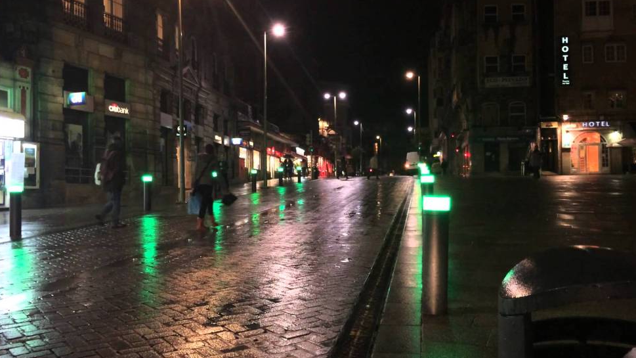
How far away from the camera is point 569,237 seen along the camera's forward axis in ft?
28.2

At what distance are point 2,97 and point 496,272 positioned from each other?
1678 cm

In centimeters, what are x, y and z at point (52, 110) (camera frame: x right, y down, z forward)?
(-916, -237, 1911)

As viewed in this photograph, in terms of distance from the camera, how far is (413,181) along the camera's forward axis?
3385 cm

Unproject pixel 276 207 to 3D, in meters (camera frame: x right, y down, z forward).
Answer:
(-1.19, 0.83, 15.90)

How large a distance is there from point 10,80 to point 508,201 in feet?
51.2

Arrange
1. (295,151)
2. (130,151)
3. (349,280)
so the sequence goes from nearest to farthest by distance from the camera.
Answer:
(349,280)
(130,151)
(295,151)

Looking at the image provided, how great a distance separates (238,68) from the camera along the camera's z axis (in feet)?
157

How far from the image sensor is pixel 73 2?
20.3 meters

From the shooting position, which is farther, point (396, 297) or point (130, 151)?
point (130, 151)

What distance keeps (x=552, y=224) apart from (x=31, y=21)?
17.2 metres

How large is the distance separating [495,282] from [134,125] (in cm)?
2079

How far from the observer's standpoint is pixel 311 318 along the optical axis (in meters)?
4.80

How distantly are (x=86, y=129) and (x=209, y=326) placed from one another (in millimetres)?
18626

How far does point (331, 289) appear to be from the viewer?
232 inches

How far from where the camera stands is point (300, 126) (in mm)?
77420

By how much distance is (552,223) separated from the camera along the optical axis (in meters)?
10.3

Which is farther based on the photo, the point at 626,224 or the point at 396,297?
the point at 626,224

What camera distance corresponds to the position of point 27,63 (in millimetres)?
18180

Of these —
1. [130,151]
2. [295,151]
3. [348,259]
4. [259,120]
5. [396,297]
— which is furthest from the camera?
[295,151]

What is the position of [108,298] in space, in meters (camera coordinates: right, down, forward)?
(-2.12, 1.21, 5.61)

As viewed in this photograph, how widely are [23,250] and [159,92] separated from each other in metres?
18.6
